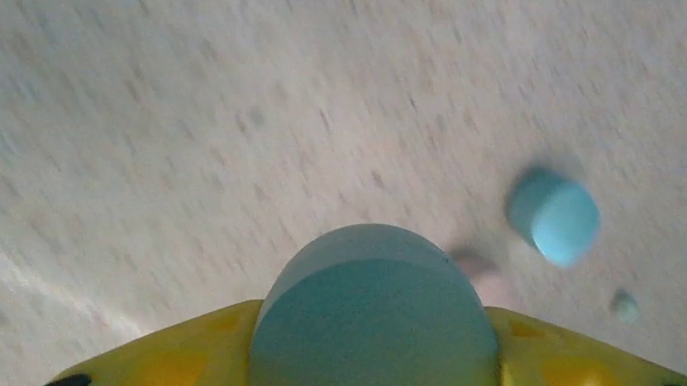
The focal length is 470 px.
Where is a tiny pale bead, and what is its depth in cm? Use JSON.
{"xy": [626, 306], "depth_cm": 36.0}
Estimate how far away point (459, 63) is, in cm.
20.4
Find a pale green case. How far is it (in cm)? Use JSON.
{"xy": [373, 338], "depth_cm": 6.7}
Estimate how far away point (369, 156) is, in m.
0.199
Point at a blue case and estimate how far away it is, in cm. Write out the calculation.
Location: (552, 217)
Endpoints: (527, 242), (581, 185)
Size in pixels = sqrt((581 - 527)**2 + (242 - 185)**2) = 79 px
True size ~ 4.1 cm
Depth = focal length * true size / size in pixels = 470 * 4.1 / 79 = 24.4 cm
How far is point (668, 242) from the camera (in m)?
0.374
